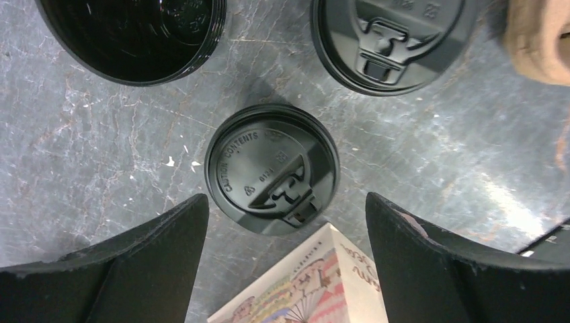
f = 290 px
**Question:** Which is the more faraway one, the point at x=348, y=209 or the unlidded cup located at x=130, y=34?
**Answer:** The point at x=348, y=209 lies farther out.

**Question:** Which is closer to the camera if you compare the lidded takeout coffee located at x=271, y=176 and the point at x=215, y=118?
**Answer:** The lidded takeout coffee located at x=271, y=176, it seems.

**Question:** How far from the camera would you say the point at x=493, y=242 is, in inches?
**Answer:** The depth is 12.7 inches.

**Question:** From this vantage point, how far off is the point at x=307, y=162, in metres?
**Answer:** It's roughly 0.179 metres from the lens.

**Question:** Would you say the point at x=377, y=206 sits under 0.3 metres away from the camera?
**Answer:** yes

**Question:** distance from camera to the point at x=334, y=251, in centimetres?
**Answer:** Roughly 27.2 centimetres from the viewpoint.

